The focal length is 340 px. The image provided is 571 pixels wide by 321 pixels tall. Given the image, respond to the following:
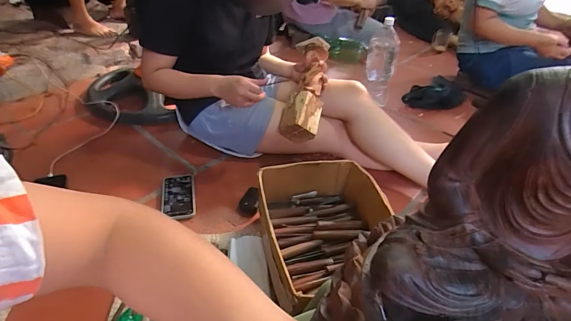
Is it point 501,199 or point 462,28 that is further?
point 462,28

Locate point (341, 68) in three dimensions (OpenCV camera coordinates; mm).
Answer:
(269, -441, 1643)

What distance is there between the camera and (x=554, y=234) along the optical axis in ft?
0.79

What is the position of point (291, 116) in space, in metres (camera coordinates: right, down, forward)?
(0.016, -0.115, 0.902)

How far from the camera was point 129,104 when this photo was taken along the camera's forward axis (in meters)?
1.19

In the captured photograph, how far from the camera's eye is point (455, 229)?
0.25m

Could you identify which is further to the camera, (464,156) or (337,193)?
(337,193)

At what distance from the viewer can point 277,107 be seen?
3.231 ft

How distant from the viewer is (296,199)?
0.81 m

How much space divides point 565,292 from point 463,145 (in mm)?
116

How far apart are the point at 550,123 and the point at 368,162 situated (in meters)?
0.80

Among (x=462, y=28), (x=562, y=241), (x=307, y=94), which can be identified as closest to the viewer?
(x=562, y=241)

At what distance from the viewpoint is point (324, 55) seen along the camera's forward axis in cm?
100.0

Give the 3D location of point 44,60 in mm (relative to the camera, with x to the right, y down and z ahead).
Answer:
(-887, -365, 1260)

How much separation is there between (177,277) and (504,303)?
22.5 centimetres

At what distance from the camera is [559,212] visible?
230mm

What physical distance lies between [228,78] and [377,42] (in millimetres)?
605

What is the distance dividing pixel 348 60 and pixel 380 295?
148.8 cm

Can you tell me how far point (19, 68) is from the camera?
1.20 meters

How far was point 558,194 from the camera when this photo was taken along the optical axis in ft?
0.72

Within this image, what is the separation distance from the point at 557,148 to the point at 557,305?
0.377 ft

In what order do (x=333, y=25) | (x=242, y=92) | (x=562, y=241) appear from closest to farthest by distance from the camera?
(x=562, y=241) → (x=242, y=92) → (x=333, y=25)
